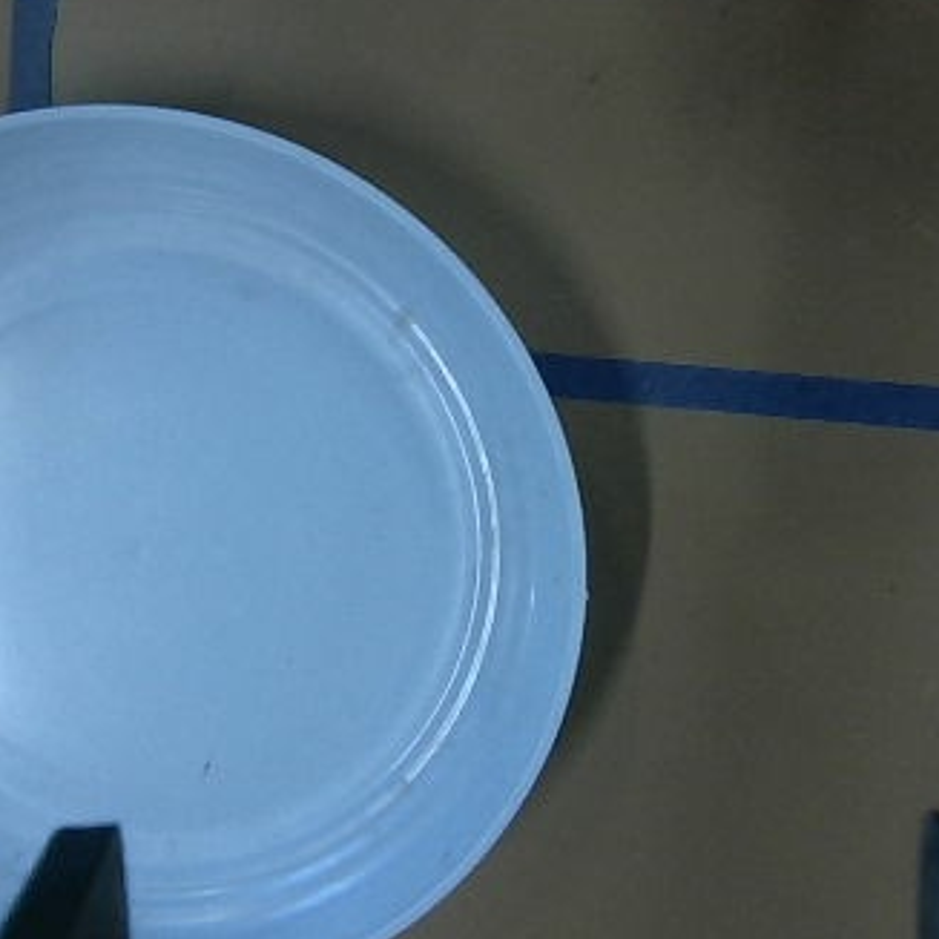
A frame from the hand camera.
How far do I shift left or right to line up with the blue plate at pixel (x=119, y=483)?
Left: 8.0 centimeters.
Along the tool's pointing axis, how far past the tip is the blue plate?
~14.8 centimeters.
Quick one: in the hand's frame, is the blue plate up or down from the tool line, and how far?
Up: 1.5 centimeters.
